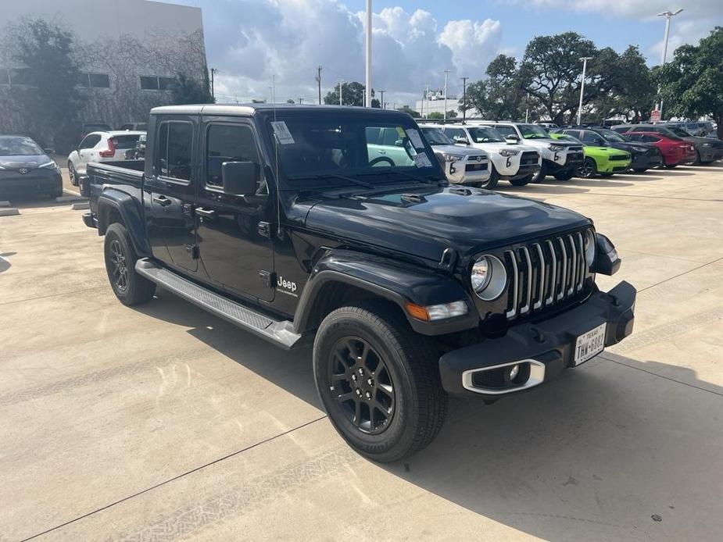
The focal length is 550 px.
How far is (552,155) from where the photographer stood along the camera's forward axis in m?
16.2

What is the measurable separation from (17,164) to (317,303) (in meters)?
12.1

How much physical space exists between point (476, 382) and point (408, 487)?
0.70 m

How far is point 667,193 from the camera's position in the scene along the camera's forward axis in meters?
13.9

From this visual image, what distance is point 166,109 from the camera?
460cm

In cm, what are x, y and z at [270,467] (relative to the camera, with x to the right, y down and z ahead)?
(-48, 105, 295)

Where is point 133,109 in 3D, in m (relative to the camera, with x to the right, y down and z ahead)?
(-14.31, -10.12, 34.62)

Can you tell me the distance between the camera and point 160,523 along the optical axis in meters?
2.55

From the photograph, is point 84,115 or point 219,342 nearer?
point 219,342

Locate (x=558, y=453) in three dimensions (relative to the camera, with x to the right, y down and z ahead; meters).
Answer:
(1.09, 1.01, 3.05)

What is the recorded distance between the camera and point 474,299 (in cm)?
267

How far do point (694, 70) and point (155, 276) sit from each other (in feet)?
92.0

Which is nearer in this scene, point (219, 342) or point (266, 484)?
point (266, 484)

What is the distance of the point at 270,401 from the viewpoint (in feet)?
11.9

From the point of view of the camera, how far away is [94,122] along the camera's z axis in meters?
32.9

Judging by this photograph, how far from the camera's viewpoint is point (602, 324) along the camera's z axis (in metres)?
3.00

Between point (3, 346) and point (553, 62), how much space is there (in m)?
55.3

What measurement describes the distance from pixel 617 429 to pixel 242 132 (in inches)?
119

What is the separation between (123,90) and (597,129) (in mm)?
27663

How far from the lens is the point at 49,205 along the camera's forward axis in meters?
12.6

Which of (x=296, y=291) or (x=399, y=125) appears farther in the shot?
(x=399, y=125)

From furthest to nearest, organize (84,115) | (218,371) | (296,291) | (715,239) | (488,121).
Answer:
(84,115) → (488,121) → (715,239) → (218,371) → (296,291)

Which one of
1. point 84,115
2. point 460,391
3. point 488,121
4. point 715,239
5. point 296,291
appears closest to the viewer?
point 460,391
